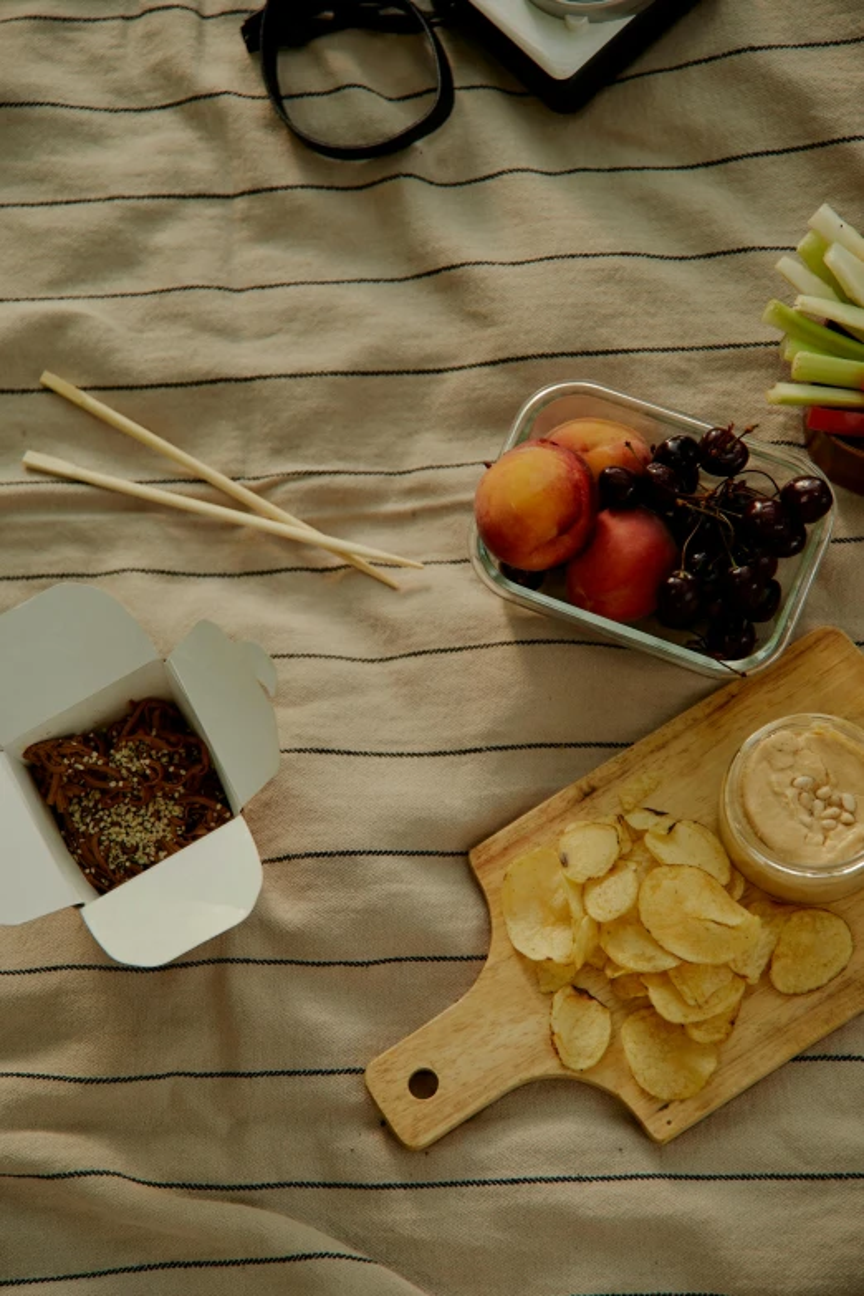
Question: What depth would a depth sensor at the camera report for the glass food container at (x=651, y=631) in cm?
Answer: 95 centimeters

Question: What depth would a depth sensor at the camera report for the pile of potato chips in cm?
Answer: 91 centimeters

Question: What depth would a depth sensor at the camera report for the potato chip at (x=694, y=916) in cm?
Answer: 90 centimeters

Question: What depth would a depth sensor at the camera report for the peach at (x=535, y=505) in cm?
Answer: 89 centimeters

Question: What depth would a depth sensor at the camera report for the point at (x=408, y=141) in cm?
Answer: 102 centimeters

